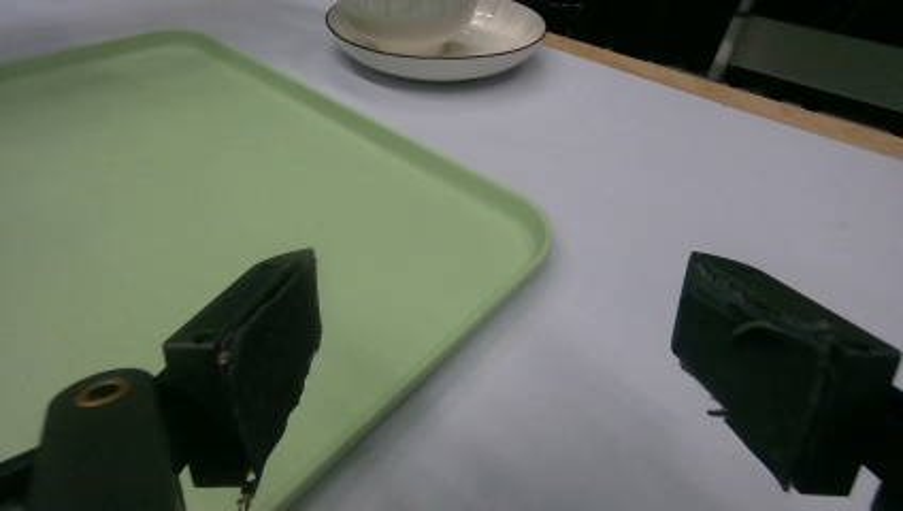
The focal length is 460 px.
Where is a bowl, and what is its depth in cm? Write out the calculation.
Pixel: (409, 26)
Endpoints: (352, 27), (465, 27)
Apparent size = 465 - 352 = 113 px
Actual size ≈ 8.5 cm
Distance from the camera = focal length × actual size / apparent size = 460 × 8.5 / 113 = 34.6 cm
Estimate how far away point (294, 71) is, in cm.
37.0
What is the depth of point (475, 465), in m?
0.15
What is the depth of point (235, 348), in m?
0.06
